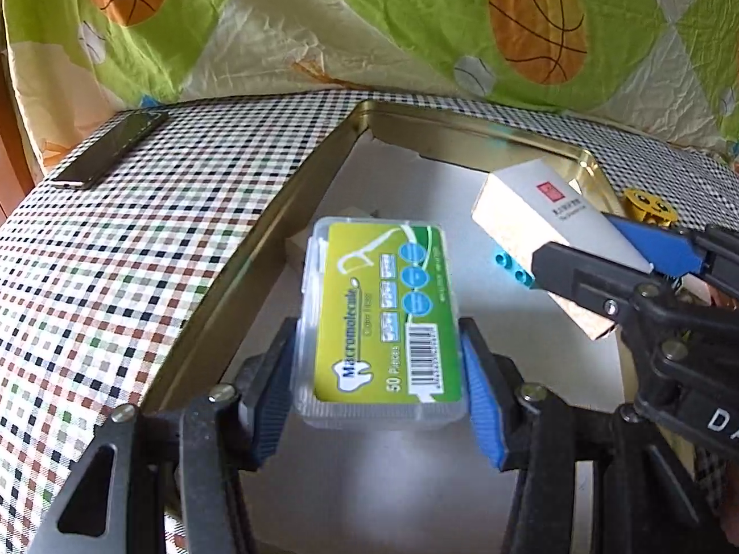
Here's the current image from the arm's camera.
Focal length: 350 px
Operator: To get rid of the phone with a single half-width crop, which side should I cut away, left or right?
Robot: left
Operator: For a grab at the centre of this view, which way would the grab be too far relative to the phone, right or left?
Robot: right
